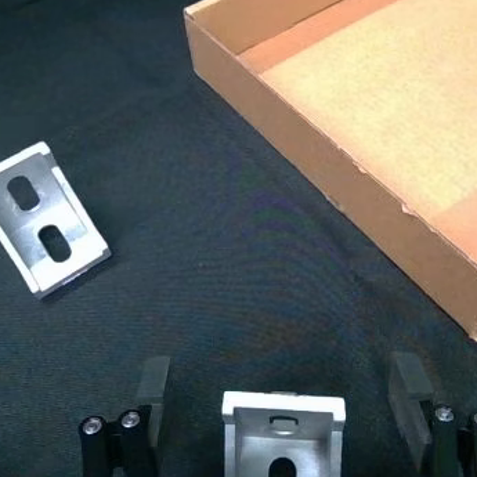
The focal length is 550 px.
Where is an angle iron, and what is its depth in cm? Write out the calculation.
Pixel: (281, 436)
Edges: (224, 441), (342, 441)
Size in the image = 342 - 224 = 118 px
True size: about 3.7 cm
Distance from the camera = focal length * true size / size in the image = 550 * 3.7 / 118 = 17.2 cm
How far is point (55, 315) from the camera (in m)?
0.220
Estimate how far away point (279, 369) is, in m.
0.203
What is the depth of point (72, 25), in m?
0.338
